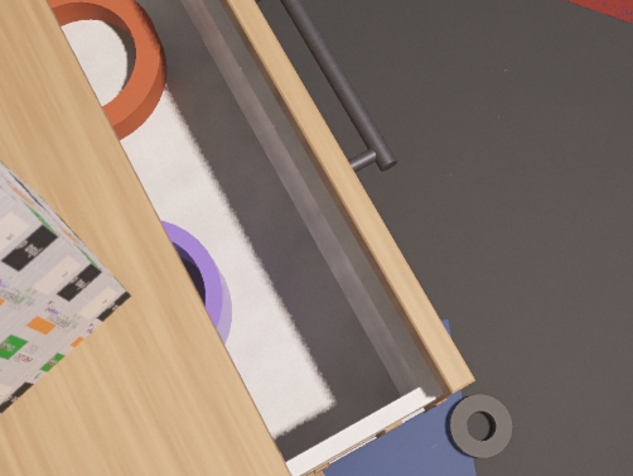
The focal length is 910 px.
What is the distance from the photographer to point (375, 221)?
0.423 m

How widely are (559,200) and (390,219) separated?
0.658ft

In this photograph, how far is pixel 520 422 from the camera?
1.012m

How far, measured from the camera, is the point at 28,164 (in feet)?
1.363

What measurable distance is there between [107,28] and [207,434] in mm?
321

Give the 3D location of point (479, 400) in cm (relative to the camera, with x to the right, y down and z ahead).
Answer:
(17.8, 17.8, 99.7)

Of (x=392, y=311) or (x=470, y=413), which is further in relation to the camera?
(x=470, y=413)

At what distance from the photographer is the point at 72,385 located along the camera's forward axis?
0.391 m

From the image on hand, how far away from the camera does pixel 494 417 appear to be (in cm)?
99.2

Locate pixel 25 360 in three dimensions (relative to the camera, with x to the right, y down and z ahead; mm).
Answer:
(-114, 48, 360)

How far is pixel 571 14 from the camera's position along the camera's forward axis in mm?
1128

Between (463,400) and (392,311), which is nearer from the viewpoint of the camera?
(392,311)

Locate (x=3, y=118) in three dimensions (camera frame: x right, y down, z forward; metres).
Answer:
(-0.145, -0.055, 0.421)

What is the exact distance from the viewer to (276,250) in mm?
561

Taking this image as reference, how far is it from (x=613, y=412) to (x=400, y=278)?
0.685 meters

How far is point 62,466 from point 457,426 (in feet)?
2.197

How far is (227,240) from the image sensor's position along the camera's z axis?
1.847 feet

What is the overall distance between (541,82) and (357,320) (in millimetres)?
656

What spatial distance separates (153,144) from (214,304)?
0.428 feet

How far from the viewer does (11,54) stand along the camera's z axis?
429mm
